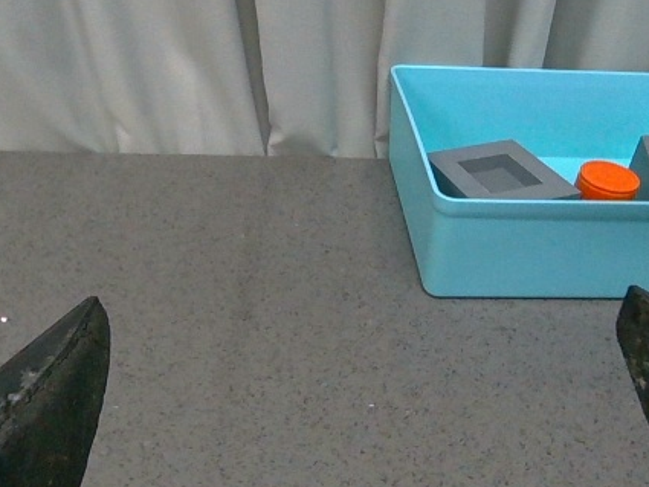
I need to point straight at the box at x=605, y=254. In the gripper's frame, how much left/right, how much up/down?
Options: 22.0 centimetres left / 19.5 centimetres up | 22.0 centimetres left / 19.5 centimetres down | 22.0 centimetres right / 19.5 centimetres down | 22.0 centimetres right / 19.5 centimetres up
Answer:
22.0 centimetres right / 19.5 centimetres down
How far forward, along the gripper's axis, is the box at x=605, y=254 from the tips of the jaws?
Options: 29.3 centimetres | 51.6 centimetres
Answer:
29.3 centimetres
